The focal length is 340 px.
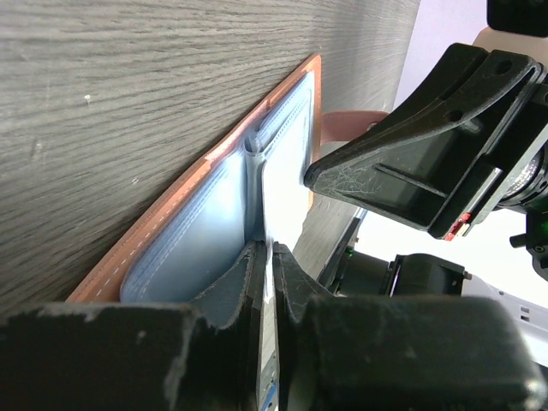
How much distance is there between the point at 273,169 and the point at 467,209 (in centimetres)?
11.6

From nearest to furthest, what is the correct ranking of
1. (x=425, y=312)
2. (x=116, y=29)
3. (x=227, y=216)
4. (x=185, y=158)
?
1. (x=425, y=312)
2. (x=116, y=29)
3. (x=185, y=158)
4. (x=227, y=216)

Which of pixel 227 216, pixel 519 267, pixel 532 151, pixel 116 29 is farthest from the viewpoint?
pixel 519 267

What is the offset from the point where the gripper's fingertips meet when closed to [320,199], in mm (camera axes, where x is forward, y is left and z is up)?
(128, -41, 25)

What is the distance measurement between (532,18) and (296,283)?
7.91 inches

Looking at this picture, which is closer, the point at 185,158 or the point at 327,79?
the point at 185,158

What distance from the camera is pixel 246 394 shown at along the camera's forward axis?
7.2 centimetres

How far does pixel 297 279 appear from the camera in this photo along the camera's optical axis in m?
0.097

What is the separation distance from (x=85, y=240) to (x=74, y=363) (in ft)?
0.168

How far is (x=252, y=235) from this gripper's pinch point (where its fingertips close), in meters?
0.009

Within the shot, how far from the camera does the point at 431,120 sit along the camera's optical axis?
172 mm

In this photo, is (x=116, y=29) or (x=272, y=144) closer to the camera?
(x=116, y=29)

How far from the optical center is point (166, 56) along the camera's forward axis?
0.265 ft

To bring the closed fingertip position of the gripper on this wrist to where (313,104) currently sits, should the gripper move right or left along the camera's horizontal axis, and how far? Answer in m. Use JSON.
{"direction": "right", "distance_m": 0.024}

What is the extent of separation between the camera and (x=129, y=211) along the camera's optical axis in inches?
3.34

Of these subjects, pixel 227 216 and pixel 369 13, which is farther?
pixel 369 13

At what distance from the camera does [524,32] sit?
0.609 ft

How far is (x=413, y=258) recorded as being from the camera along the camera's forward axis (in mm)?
415

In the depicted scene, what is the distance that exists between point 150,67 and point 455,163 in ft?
0.541

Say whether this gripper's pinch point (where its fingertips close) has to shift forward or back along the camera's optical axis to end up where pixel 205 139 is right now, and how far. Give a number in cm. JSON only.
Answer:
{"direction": "back", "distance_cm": 4.4}

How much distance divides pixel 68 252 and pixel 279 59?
0.106 metres

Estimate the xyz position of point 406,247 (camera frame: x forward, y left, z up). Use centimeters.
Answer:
(70.0, -27.4, -8.3)

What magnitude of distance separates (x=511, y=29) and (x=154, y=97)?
0.688 feet

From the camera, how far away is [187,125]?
0.096 m

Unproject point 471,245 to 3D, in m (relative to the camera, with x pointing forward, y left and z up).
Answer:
(0.653, -0.385, -0.074)

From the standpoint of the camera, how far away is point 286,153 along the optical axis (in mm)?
150

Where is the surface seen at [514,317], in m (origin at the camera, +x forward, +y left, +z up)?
(0.355, -0.256, -0.118)
